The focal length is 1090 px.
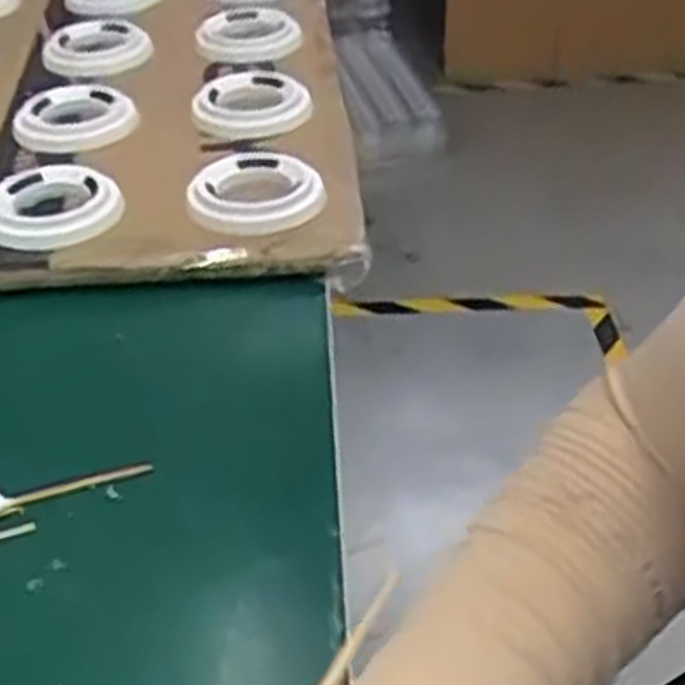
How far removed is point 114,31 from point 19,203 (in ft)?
0.94

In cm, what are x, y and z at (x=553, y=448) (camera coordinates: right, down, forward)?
(7.2, 3.6, 37.0)

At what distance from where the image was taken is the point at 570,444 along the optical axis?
0.37 m

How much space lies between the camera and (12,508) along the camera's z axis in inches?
16.58

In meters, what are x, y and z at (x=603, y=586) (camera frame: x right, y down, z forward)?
(0.083, 0.077, 0.343)

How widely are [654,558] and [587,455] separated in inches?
1.56

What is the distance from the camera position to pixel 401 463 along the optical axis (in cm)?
198.1

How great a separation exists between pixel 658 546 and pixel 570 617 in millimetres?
40

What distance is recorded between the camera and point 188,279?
555mm

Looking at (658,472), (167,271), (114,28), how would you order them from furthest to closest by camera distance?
1. (114,28)
2. (167,271)
3. (658,472)

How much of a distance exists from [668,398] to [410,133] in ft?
8.13

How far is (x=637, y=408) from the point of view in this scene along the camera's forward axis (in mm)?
357

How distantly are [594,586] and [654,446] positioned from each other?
49 mm

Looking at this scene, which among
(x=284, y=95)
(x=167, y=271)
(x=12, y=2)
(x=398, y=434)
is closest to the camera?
(x=167, y=271)

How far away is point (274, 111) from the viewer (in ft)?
2.23

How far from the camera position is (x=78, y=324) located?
1.814 feet

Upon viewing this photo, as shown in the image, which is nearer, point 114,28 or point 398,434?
point 114,28

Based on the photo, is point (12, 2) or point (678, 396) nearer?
point (678, 396)

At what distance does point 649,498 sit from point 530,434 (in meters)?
1.69

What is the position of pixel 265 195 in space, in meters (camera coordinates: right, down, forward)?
(-0.040, -0.077, 0.580)

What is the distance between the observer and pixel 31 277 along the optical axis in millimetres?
554

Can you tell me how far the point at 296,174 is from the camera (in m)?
0.59
